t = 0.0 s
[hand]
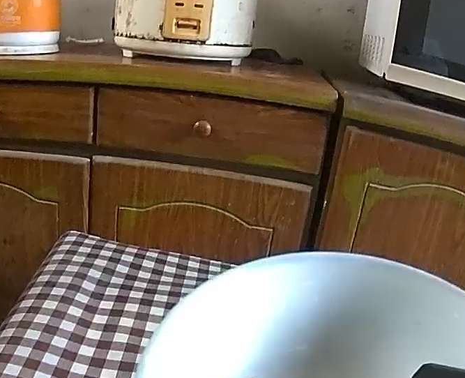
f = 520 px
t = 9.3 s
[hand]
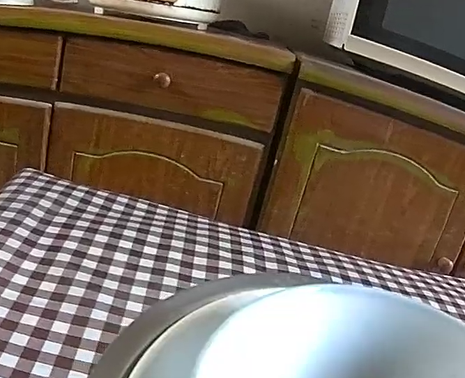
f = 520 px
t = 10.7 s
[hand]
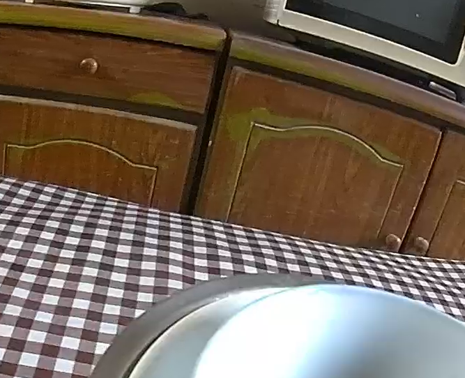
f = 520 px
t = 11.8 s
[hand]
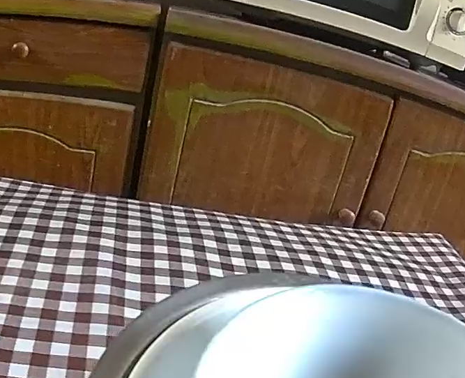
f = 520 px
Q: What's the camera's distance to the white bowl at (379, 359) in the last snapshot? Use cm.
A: It's 16.4 cm away.
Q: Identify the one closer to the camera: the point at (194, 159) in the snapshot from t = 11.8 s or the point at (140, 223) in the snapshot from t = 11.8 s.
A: The nearer one is the point at (140, 223) in the snapshot from t = 11.8 s.
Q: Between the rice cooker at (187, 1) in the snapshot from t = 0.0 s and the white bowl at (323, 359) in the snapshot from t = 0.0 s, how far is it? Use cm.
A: Straight line: 78.6 cm.
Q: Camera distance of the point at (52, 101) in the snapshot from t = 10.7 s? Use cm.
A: Estimated at 81.3 cm.
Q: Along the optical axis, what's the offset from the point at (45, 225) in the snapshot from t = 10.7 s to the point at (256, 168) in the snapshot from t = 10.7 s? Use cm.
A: About 25.5 cm further away.
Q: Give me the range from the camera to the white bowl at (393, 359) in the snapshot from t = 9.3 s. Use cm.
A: Somewhere near 16.4 cm.
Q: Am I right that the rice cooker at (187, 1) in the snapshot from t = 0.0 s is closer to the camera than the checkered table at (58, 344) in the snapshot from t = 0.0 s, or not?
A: nope
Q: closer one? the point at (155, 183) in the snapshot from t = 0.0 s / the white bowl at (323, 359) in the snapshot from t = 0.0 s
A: Going with the white bowl at (323, 359) in the snapshot from t = 0.0 s.
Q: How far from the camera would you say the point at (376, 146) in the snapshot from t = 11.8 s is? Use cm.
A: Roughly 84.5 cm from the viewpoint.
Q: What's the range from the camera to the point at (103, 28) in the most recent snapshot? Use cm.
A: That's 74.4 cm.
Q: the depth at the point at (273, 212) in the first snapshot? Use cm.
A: Around 85.5 cm.
